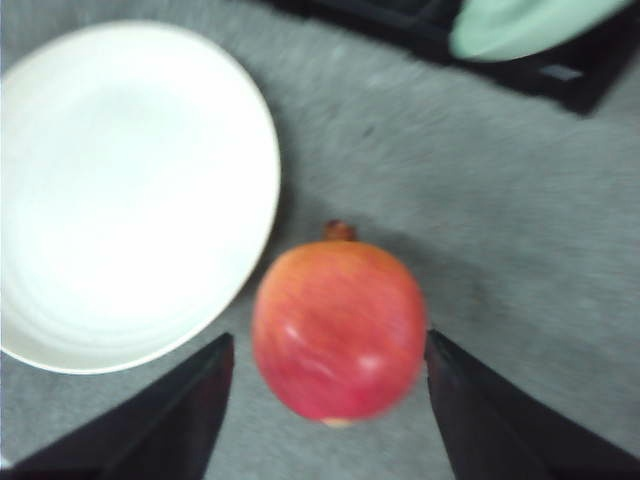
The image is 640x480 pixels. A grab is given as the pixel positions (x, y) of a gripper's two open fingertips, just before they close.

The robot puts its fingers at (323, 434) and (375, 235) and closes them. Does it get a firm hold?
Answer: Yes

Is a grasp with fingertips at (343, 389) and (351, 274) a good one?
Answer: No

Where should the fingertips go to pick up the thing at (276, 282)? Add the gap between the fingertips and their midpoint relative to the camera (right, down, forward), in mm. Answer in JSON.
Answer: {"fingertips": [[323, 436], [357, 231]], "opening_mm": 90, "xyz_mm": [5, 40, 201]}

